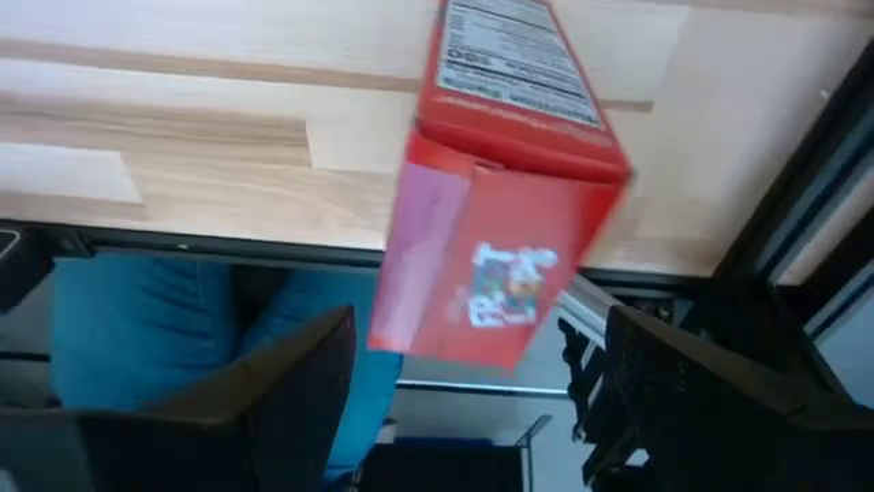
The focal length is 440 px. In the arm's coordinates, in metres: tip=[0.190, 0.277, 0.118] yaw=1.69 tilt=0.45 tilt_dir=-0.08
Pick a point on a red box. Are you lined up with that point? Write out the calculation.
Red box: at (516, 171)
Spot straight below the gripper: (486, 311)
Error right in the image ≈ 0.003 m
Error up in the image ≈ 0.040 m
Image right, in the arm's axes = (cos(yaw), sin(yaw)) = (cos(1.69), sin(1.69)) = (-0.119, 0.993)
Image up, in the arm's axes = (-sin(yaw), cos(yaw)) = (-0.993, -0.119)
Move = error right × image right + error up × image up = 0.003 × (-0.119, 0.993) + 0.040 × (-0.993, -0.119) = (-0.040, -0.002) m
New position = tip + move = (0.190, 0.277) + (-0.040, -0.002) = (0.150, 0.275) m
Length of the move = √((-0.040)² + (-0.002)²) = 0.040 m
Lined up (within 0.02 m)? 0.040 ≥ 0.02, so no
